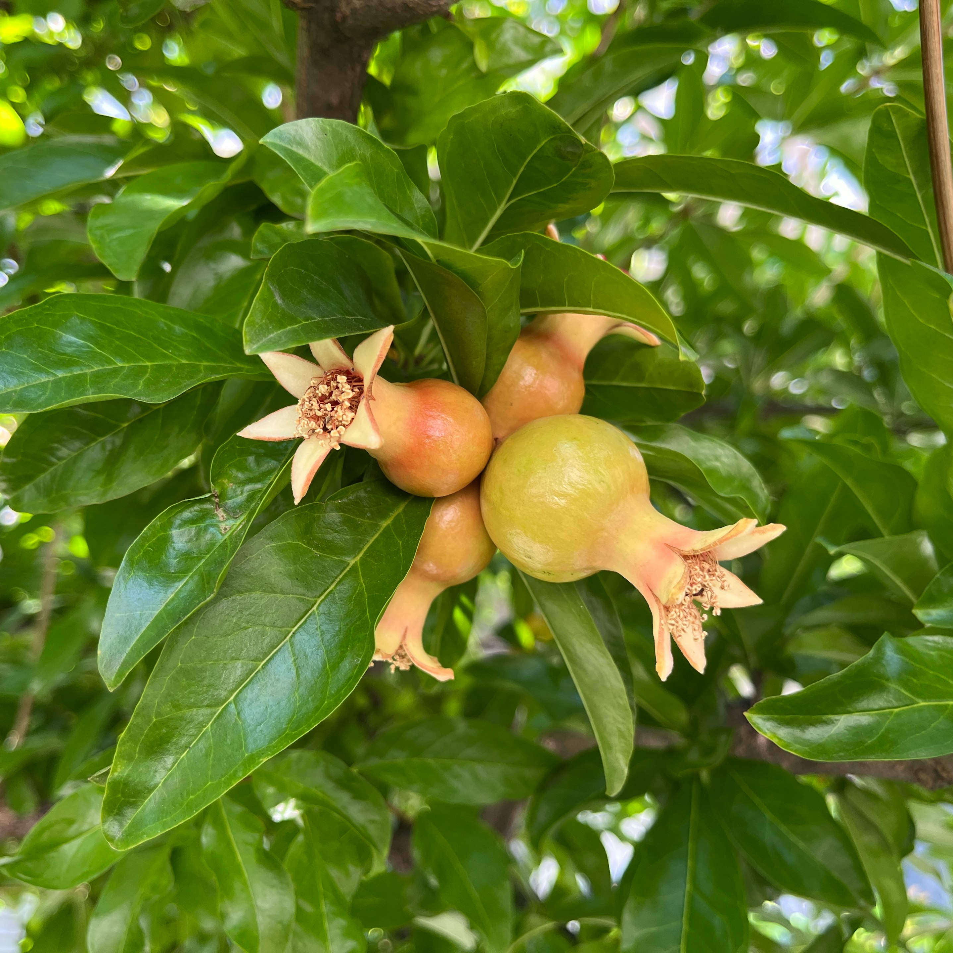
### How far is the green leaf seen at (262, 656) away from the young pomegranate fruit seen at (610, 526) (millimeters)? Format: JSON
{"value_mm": 68}

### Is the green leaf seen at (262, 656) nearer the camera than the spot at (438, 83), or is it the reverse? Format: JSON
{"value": "green leaf seen at (262, 656)"}

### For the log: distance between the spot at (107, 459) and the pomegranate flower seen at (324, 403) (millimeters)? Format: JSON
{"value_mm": 66}

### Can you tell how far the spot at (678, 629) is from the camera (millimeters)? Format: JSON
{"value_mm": 200}

